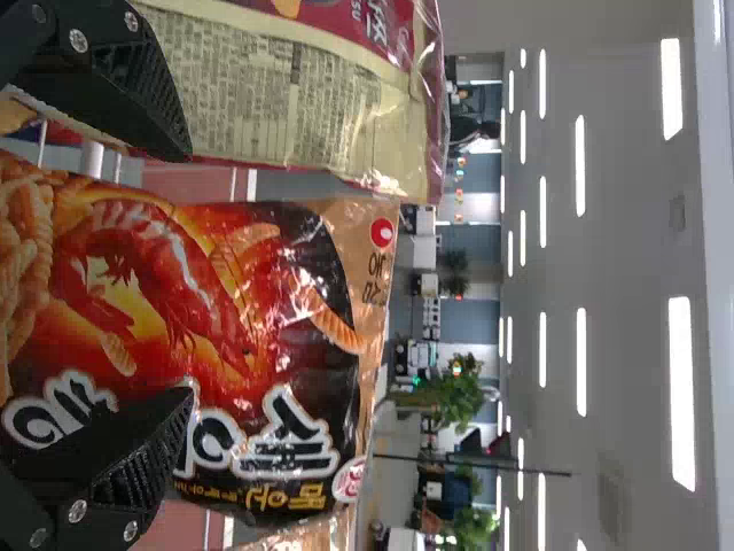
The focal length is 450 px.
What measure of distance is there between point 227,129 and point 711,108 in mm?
235

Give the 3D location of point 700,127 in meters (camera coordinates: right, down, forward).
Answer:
(0.161, -0.071, 0.219)

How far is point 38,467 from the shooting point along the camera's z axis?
0.101 metres

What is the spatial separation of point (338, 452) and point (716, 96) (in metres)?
0.250

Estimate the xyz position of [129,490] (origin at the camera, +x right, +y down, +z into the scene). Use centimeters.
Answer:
(-6.0, 5.4, 11.1)

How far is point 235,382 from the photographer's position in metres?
0.186

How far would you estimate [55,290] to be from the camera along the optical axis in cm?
17.6

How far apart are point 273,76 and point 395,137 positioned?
0.069 metres

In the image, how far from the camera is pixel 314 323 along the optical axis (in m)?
0.196

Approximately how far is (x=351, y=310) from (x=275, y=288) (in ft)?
0.116

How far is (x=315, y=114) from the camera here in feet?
0.727

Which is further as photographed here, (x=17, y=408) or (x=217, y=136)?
(x=217, y=136)

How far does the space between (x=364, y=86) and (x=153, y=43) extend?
128 mm

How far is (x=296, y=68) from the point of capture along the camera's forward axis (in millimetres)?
216

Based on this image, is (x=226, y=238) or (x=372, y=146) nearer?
(x=226, y=238)

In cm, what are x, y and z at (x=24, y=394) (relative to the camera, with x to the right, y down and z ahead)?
(-13.5, 4.7, 17.3)

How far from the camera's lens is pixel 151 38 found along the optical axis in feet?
0.392

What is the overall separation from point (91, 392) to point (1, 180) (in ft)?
0.314

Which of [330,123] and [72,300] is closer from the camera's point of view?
[72,300]

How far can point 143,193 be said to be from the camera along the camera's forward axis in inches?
7.61

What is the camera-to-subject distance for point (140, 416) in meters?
0.132
